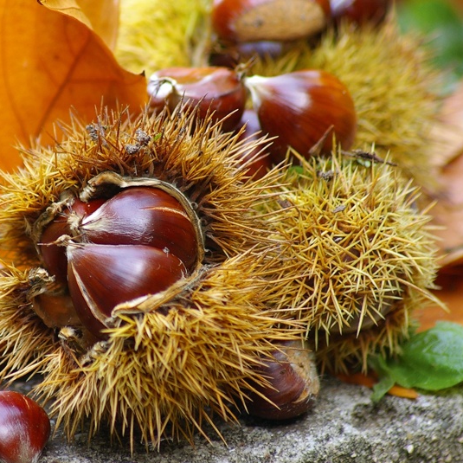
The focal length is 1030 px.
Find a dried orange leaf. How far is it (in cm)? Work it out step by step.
Location: (373, 381)
Endpoints: (337, 374), (417, 395)
Size in the image = sqrt((417 - 337)**2 + (395 - 374)**2) = 83 px
Actual size ~ 2.3 cm
Depth = focal length * actual size / size in the image = 1030 * 2.3 / 83 = 28.5 cm
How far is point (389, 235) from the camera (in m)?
0.261
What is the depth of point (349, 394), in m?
0.285
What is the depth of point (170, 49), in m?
0.333
